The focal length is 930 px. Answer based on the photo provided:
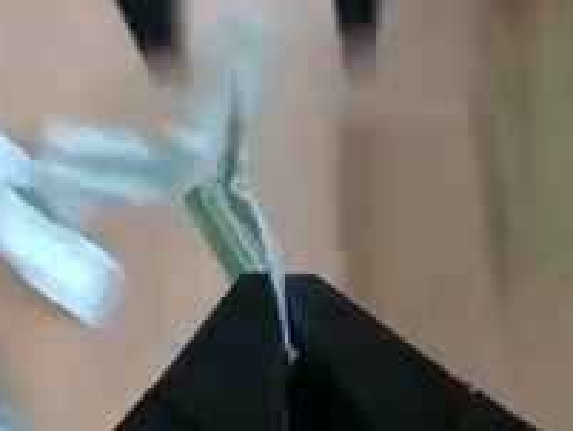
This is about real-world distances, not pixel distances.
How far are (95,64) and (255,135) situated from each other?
0.210 feet

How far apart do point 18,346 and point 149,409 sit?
8.61 inches

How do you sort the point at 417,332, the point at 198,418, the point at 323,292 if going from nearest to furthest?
the point at 198,418, the point at 323,292, the point at 417,332

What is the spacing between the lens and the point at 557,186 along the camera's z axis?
28.7cm

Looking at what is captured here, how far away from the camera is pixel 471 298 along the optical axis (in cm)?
27.5

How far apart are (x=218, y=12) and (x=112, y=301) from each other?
0.358ft

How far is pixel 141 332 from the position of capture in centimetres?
27.7

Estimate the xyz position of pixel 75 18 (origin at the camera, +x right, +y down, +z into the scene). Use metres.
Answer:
(-0.076, -0.071, 0.326)

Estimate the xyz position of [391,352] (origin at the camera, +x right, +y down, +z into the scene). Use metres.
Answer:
(0.009, 0.012, 0.085)

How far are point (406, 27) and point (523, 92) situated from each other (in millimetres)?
44

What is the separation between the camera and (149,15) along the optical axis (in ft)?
0.386

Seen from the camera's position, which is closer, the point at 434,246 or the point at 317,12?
the point at 434,246

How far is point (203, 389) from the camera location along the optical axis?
76mm

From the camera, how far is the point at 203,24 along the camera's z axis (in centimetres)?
32.0

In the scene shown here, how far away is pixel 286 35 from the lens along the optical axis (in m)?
0.316

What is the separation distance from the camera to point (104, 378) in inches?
10.71

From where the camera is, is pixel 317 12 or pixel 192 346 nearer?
pixel 192 346

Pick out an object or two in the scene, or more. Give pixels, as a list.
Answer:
- small packet (232, 198)
